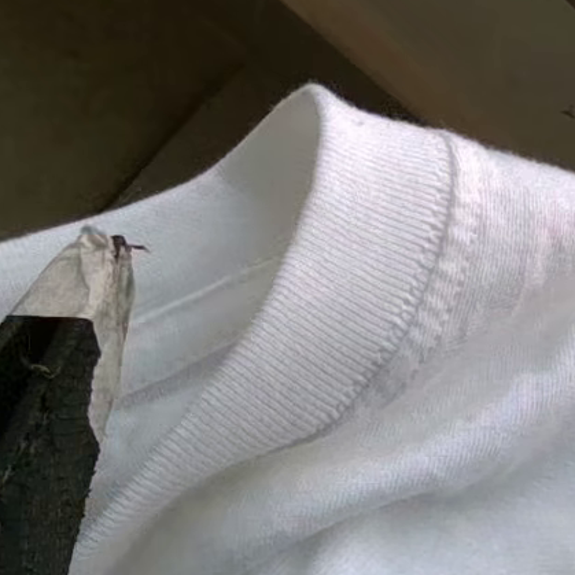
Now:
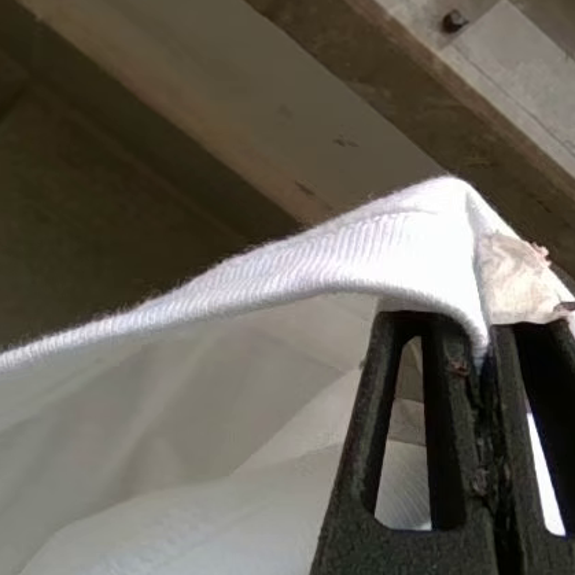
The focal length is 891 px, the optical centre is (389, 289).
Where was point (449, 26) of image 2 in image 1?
out of view
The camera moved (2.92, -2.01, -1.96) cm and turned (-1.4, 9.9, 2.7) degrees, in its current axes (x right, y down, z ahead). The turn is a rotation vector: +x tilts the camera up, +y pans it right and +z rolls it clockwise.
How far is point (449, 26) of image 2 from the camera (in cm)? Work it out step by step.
Same point in image 1: out of view, so can't triangulate
Depth ≈ 27.4 cm
